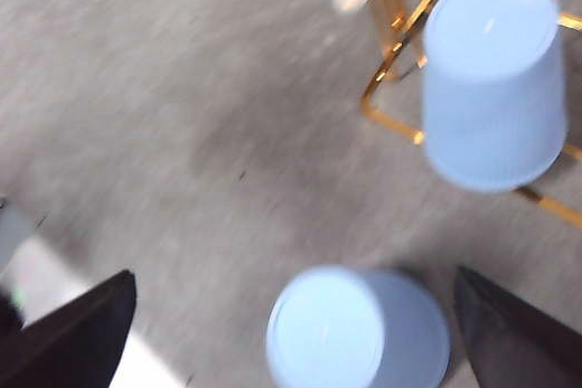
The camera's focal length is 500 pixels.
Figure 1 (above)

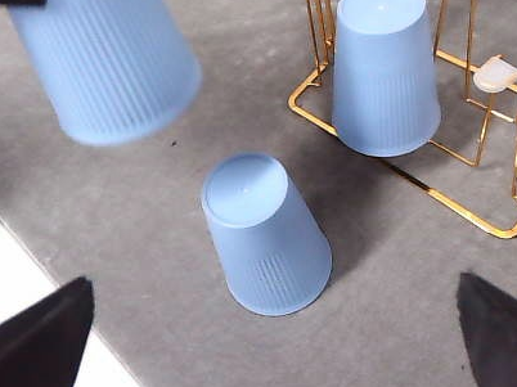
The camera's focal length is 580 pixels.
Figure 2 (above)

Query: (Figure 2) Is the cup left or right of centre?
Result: Left.
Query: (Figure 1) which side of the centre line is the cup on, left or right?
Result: Right.
